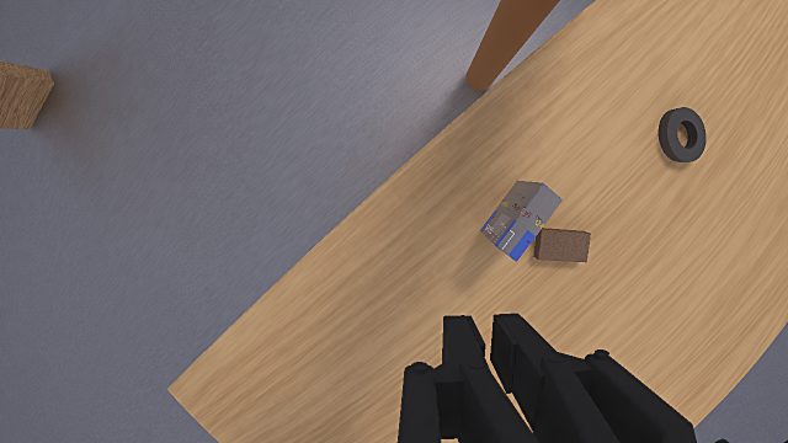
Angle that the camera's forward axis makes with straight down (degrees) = 8
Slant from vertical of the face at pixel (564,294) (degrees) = 90
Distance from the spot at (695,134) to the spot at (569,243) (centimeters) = 20.7
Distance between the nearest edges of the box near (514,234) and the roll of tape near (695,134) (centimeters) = 17.0
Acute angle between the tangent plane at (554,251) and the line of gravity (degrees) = 90
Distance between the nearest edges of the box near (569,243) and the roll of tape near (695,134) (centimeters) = 13.7
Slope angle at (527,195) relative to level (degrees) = 89
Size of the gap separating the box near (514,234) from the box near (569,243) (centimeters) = 2.5
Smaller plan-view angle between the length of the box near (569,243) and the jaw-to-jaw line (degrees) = 4
